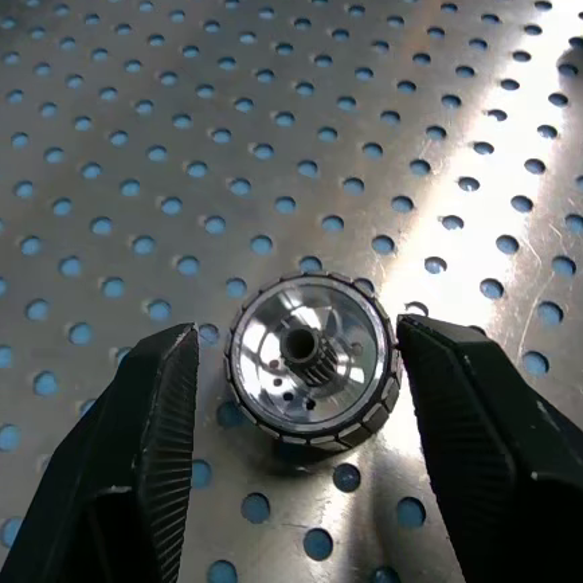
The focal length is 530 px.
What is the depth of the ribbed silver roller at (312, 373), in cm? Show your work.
Actual size ≈ 4.2 cm
Edges: (312, 273), (312, 445)
Size in pixels = 445 - 273 = 172 px
Distance = focal length * actual size / size in pixels = 530 * 4.2 / 172 = 12.9 cm
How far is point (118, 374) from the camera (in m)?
0.081
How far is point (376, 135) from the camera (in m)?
0.201
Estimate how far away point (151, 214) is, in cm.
19.9
